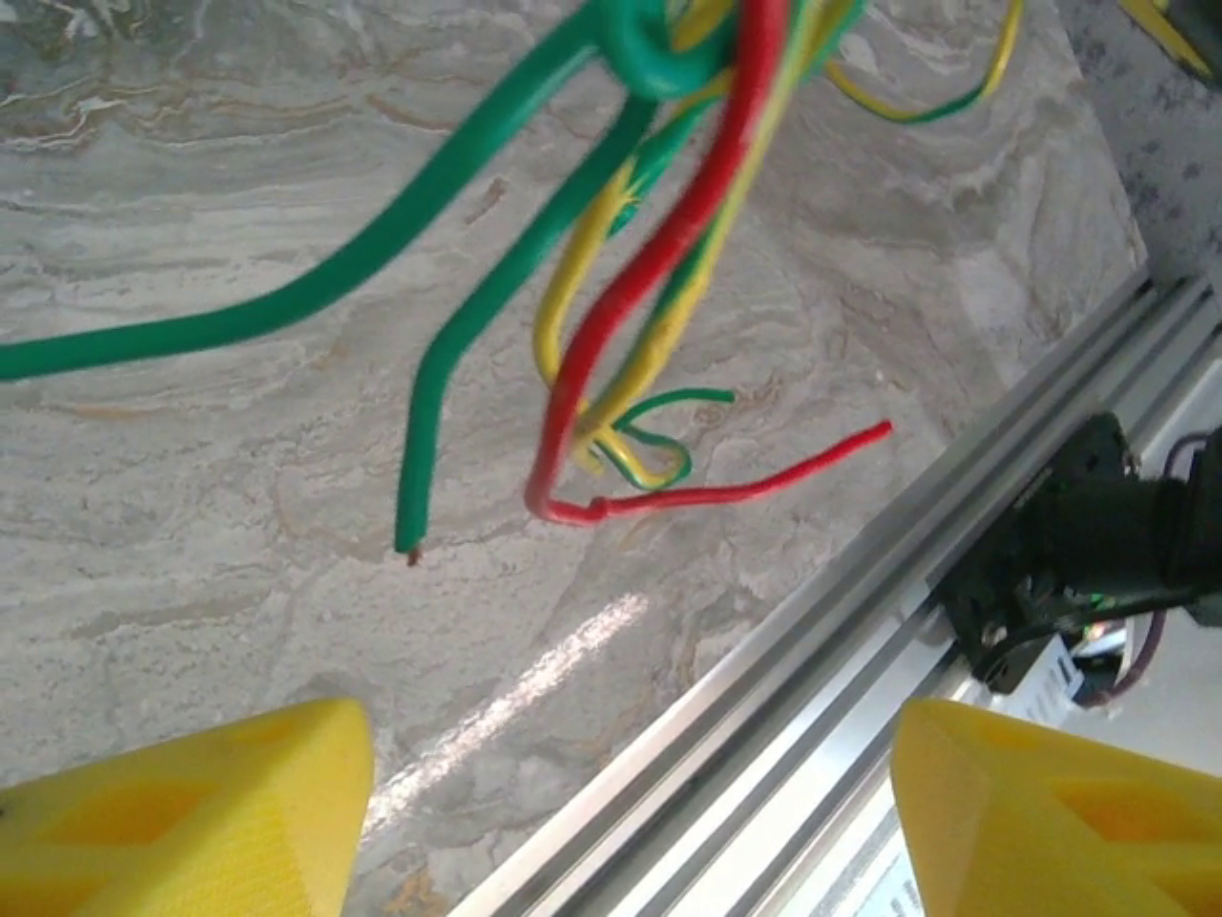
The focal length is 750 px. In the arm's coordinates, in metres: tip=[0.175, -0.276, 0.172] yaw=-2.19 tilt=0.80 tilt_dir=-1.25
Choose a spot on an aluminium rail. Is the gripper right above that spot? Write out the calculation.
Aluminium rail: at (896, 591)
Where the gripper would land: (357, 652)
Error right in the picture ≈ 0.248 m
Error up in the picture ≈ 0.019 m
Picture right, in the arm's axes = (cos(yaw), sin(yaw)) = (cos(-2.19), sin(-2.19)) = (-0.580, -0.814)
Picture up, in the arm's axes = (-sin(yaw), cos(yaw)) = (0.814, -0.580)
Move = error right · picture right + error up · picture up = 0.248 · (-0.580, -0.814) + 0.019 · (0.814, -0.580) = (-0.128, -0.213) m
New position = tip + move = (0.175, -0.276) + (-0.128, -0.213) = (0.047, -0.489) m
Distance to move = √((-0.128)² + (-0.213)²) = 0.249 m
Lined up (within 0.02 m)? 0.249 ≥ 0.02, so no
